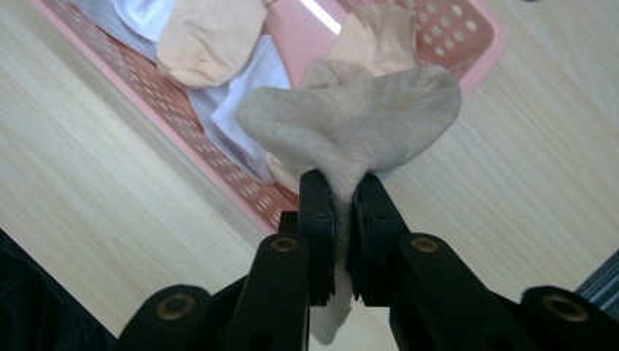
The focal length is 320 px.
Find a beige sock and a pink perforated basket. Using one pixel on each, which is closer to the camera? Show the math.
Beige sock: pixel (213, 27), depth ≈ 26.6 cm
Pink perforated basket: pixel (460, 35), depth ≈ 24.0 cm
Compare the depths: 24.0 < 26.6
Closer: pink perforated basket
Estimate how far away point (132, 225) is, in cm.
29.3
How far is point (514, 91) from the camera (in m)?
0.30
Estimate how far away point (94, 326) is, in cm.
32.1
